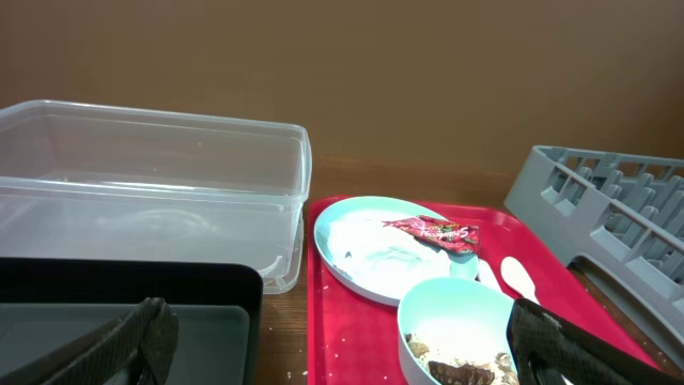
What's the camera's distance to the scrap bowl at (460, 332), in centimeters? 29.7
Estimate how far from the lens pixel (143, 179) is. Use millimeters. 438
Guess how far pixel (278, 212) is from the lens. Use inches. 11.3
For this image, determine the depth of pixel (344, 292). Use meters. 0.338
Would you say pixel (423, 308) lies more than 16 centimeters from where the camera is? yes
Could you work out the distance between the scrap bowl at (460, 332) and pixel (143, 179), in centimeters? 40.5
